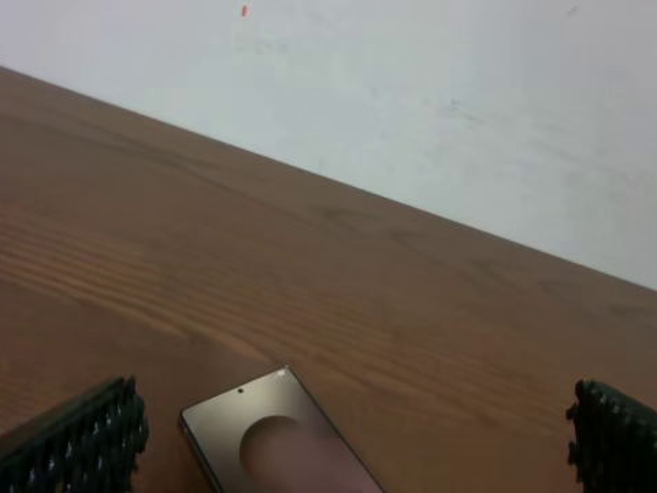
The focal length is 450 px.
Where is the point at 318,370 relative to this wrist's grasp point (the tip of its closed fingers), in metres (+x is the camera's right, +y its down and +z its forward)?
(-0.014, 0.056, 0.230)

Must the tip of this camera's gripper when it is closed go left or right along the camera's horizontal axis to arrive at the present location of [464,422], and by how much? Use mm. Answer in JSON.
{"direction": "right", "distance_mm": 94}

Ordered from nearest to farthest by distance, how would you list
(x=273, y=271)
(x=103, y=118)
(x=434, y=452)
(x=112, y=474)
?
(x=112, y=474) → (x=434, y=452) → (x=273, y=271) → (x=103, y=118)

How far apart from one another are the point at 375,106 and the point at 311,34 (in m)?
0.111

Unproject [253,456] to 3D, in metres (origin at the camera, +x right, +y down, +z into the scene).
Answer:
(-0.041, 0.118, 0.253)

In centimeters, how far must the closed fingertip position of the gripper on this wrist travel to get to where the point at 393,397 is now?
24.4

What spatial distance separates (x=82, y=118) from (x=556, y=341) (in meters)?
0.595

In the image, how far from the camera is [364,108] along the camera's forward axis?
555 mm

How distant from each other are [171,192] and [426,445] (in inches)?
13.46

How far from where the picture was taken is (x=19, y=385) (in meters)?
0.258

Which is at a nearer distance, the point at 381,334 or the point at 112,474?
the point at 112,474

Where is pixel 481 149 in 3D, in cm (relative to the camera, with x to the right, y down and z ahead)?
(19.9, -12.6, 56.5)

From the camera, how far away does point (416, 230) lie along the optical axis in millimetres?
568

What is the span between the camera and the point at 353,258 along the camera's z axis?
467mm

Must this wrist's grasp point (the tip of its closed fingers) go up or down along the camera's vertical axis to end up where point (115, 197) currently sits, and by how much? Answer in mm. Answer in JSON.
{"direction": "up", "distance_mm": 79}

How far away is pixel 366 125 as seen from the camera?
56.6 centimetres

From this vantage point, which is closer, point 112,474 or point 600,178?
point 112,474

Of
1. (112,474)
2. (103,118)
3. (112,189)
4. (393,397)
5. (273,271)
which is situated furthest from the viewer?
(103,118)

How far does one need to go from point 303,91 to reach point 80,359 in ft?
1.298

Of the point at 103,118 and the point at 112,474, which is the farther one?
the point at 103,118

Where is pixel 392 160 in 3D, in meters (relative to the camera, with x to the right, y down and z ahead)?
(0.085, -0.113, 0.586)

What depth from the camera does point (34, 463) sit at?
0.231ft

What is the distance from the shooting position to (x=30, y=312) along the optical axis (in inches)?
11.79

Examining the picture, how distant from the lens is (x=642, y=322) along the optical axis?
0.543m

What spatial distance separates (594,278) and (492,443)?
41.6 centimetres

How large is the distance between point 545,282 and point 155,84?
555 millimetres

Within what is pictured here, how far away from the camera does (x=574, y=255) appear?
630mm
